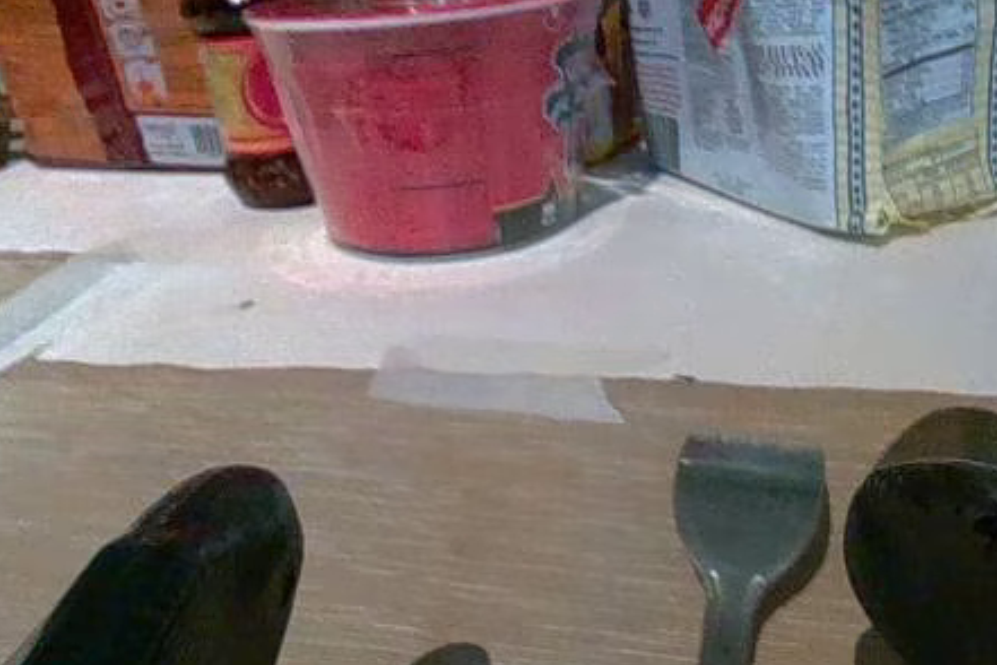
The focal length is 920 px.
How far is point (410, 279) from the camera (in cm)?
31.4
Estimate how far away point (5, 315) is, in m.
0.315
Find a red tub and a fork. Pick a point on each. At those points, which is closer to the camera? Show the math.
Red tub: at (435, 114), depth ≈ 29.2 cm
Fork: at (751, 501), depth ≈ 17.6 cm
Depths: 17.6 < 29.2
Closer: fork
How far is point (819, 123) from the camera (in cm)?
28.6
